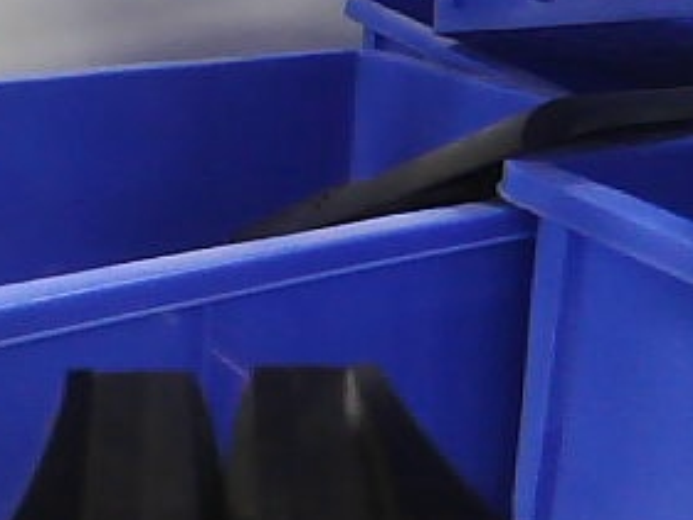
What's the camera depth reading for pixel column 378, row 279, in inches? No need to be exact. ~19 inches
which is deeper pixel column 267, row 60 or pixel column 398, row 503 pixel column 267, row 60
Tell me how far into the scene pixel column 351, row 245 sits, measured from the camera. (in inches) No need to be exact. ~18 inches
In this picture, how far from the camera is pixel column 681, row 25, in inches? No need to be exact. ~27 inches
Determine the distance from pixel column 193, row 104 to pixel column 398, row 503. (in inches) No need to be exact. ~27 inches
